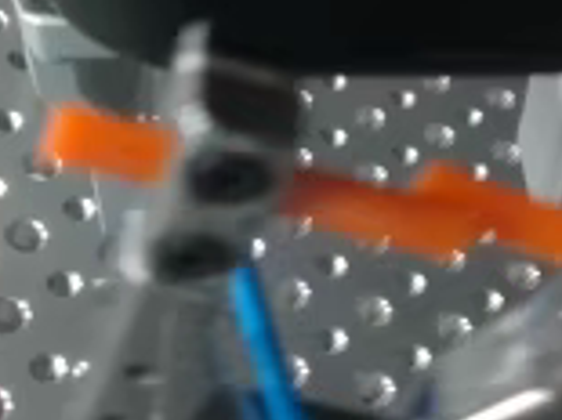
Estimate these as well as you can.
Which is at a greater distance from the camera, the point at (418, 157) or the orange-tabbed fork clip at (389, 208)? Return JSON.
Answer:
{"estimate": "point at (418, 157)"}
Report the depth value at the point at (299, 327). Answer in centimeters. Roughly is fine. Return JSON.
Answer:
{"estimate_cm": 25}
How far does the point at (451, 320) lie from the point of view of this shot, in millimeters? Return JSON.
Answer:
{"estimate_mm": 262}
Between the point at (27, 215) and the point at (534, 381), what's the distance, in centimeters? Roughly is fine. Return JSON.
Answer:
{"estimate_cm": 19}
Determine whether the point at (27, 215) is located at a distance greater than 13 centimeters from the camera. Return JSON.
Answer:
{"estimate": true}
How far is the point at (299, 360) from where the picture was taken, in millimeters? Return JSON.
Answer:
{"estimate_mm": 241}
